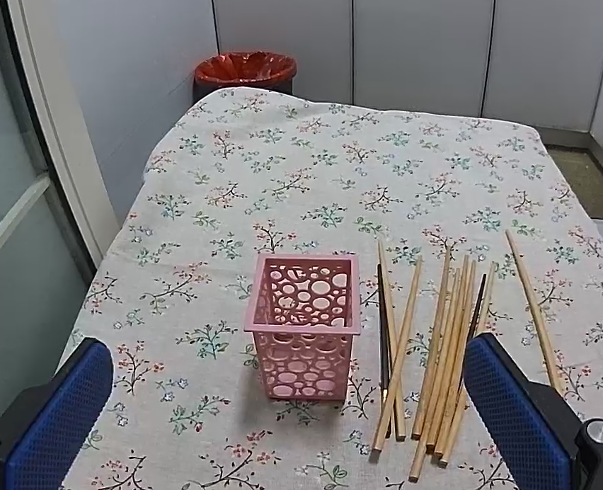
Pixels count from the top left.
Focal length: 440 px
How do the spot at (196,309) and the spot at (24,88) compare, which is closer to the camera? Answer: the spot at (24,88)
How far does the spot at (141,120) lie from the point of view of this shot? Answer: 812mm
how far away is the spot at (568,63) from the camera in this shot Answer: 1052mm
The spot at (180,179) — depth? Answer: 580mm
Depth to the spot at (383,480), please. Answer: 292mm
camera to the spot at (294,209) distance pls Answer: 547mm
